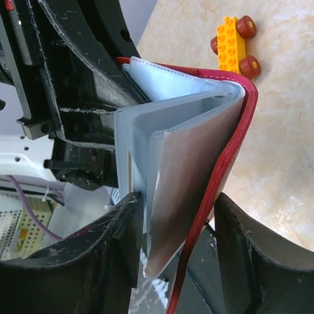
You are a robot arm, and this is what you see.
Looking at this frame, how far are the fingertips from the orange toy block seen at [233, 44]? Measure in inches.
11.0 inches.

How far off are the gripper fingertips from the silvery-tan credit card seen at [189, 176]? Measure in inches.
1.5 inches.

